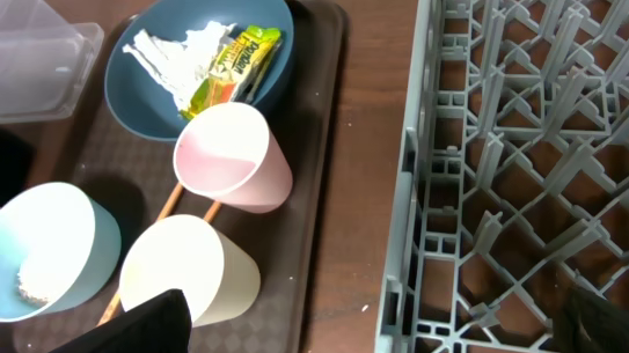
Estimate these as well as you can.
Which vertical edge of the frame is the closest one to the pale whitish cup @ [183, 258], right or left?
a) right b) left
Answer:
b)
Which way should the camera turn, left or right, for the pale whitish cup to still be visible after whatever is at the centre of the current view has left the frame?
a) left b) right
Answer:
a)
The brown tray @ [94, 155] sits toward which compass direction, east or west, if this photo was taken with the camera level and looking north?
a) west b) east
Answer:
a)
